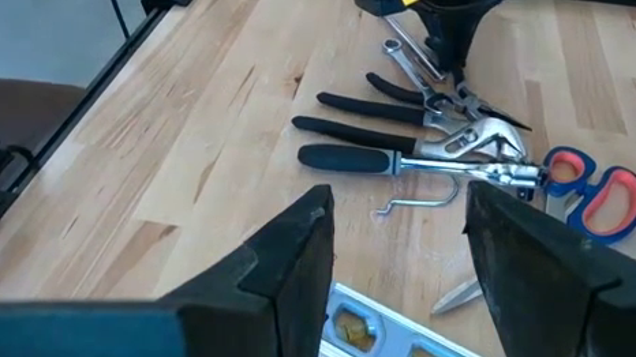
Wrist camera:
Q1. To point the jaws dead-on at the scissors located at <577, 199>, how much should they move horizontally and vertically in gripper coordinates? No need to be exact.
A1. 164mm to the right, 118mm down

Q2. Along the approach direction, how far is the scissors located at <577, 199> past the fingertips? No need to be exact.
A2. 210mm

